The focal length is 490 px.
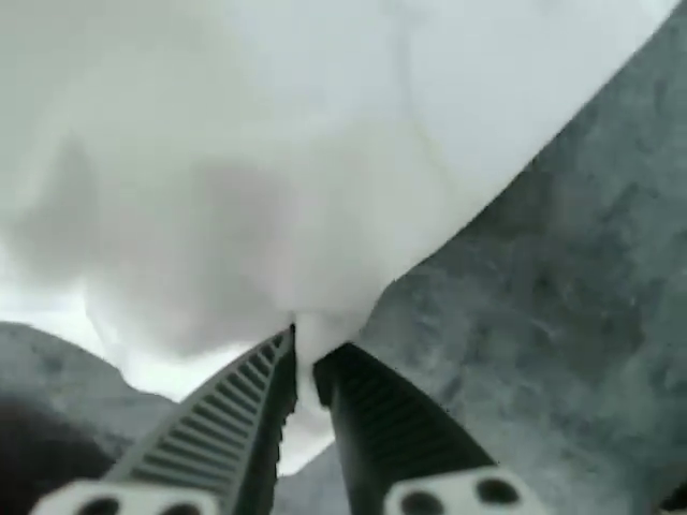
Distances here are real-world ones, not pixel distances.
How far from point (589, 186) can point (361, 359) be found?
76mm

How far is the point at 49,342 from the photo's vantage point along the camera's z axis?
0.408 feet

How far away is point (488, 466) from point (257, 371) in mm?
60

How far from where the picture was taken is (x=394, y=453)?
0.100m

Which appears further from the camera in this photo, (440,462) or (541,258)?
(541,258)

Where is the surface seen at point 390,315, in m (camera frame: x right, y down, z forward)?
(0.016, 0.018, 0.140)

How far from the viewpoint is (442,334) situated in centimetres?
14.9

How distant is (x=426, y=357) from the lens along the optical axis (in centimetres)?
15.3

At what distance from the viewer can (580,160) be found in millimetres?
123

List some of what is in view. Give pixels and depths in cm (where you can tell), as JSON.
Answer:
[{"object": "grey carpet-like table cover", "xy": [580, 269], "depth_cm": 14.6}, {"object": "white shirt", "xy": [321, 161]}]

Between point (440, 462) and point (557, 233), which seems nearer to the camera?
point (440, 462)

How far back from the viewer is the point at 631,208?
0.447 feet

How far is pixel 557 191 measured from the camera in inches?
5.01

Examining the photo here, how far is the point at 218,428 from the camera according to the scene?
0.348 feet

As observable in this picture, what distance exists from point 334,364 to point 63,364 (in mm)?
70

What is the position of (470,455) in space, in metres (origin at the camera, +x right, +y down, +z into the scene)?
(0.028, 0.041, 0.099)

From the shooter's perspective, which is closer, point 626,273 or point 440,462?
point 440,462

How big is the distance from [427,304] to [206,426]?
0.224 ft
